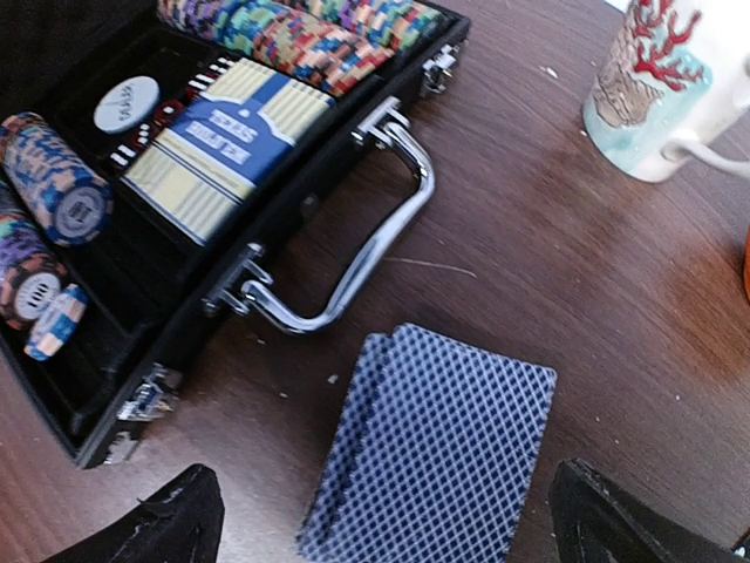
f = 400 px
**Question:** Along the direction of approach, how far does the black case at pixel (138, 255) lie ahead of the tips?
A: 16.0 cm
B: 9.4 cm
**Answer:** B

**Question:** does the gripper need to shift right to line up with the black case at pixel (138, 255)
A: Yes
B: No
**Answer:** B

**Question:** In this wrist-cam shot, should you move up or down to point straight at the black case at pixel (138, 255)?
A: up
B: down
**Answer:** A

